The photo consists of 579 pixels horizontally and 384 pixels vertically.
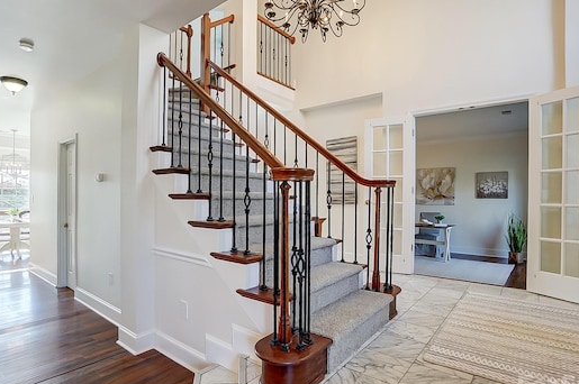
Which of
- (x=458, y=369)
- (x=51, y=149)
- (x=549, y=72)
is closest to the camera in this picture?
(x=458, y=369)

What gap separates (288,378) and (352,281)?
1166 mm

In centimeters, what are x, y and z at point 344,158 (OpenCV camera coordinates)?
(86, -52, 518)

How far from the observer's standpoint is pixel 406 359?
6.57 ft

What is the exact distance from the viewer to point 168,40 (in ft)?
9.29

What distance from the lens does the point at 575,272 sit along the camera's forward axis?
10.8 ft

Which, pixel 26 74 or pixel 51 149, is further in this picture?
pixel 51 149

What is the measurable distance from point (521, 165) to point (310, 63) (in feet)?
14.9

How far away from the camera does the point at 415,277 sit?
4165mm

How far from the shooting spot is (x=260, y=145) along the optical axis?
1.90 metres

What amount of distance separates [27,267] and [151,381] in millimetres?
4906

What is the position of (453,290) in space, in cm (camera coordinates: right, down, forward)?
(180, 109, 362)

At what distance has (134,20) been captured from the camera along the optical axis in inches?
102

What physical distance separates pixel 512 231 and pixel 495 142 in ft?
6.33

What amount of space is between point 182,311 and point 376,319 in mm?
1434

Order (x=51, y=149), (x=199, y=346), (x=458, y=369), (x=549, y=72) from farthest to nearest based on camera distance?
(x=51, y=149) → (x=549, y=72) → (x=199, y=346) → (x=458, y=369)

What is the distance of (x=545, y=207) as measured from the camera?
11.7 feet

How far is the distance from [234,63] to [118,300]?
3.48 metres

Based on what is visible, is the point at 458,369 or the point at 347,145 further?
the point at 347,145

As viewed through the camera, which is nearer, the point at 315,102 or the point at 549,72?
the point at 549,72

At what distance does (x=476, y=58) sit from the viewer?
4.05 metres

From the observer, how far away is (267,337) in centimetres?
178

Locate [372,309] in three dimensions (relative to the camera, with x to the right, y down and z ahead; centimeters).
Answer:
(58, 83, 228)
